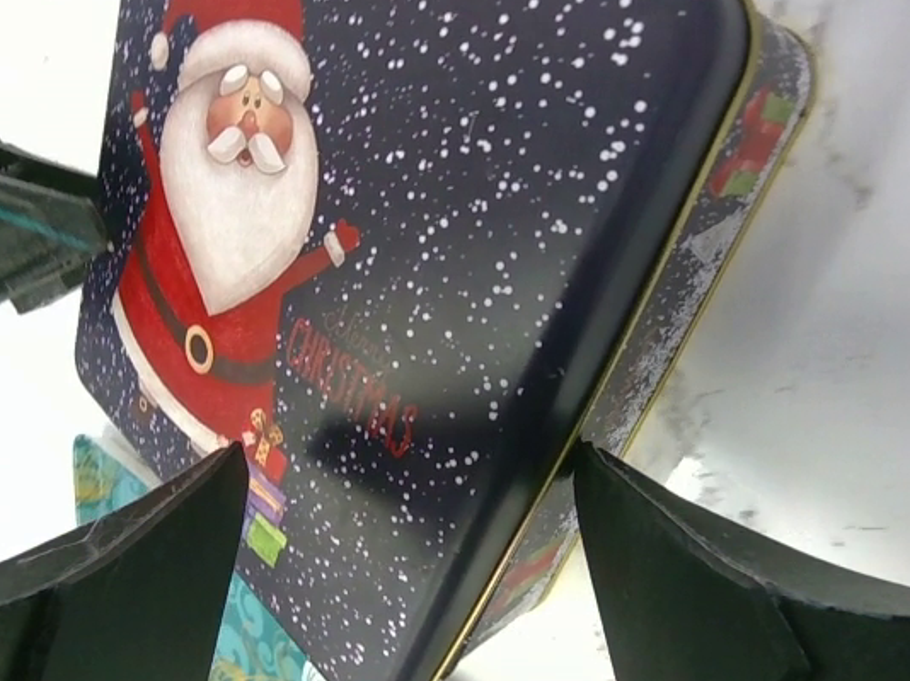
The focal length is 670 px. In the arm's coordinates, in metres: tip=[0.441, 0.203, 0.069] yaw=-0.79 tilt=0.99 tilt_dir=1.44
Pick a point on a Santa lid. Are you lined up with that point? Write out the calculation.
Santa lid: at (242, 4)
Spot straight below the gripper: (407, 463)
Offset right in the image ≈ -0.038 m
Offset up in the image ≈ 0.104 m
Image right, in the arm's axes = (cos(yaw), sin(yaw)) = (cos(-0.79), sin(-0.79)) = (0.704, -0.710)
Image up, in the arm's axes = (-sin(yaw), cos(yaw)) = (0.710, 0.704)
Move = offset right * image right + offset up * image up = -0.038 * (0.704, -0.710) + 0.104 * (0.710, 0.704) = (0.047, 0.100) m
Target = tip + move = (0.441, 0.203) + (0.047, 0.100) = (0.488, 0.303) m
Length of the move = sqrt(0.047^2 + 0.100^2) = 0.110 m
Lined up (within 0.02 m)? 0.110 >= 0.02, so no
